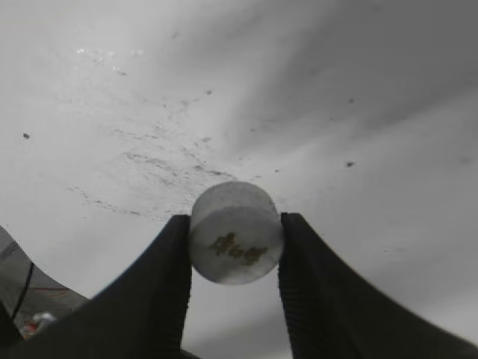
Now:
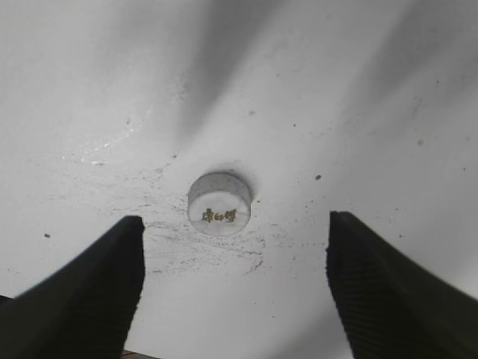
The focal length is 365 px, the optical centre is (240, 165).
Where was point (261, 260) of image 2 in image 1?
hidden
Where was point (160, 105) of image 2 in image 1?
[218, 27]
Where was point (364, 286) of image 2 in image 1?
on the gripper
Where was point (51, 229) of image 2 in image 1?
[35, 131]
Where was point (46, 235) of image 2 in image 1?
[25, 135]
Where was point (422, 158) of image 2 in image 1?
[458, 177]
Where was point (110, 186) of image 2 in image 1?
[123, 103]
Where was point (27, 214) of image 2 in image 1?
[14, 104]
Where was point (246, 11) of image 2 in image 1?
out of view
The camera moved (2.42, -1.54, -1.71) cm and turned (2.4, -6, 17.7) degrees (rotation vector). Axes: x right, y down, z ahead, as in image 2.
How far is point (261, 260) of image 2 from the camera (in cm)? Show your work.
Same point in image 1: hidden, so can't triangulate
Depth ≈ 20.1 cm
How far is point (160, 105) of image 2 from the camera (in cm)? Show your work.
Same point in image 1: (218, 27)
Lens distortion: small
Without the rotation = (218, 27) rotated by (-2.4, 6, -17.7) degrees = (218, 52)
Disparity in x = 218 - 160 = 58 px
Pixels from centre = 218 - 240 = -22 px
Depth = (focal length · move right - pixels from centre · move ahead) / disparity = (365 · 2.42 - (-22) · (-1.71)) / 58 = (883.3 - 37.62) / 58 = 845.68 / 58 = 14.6 cm
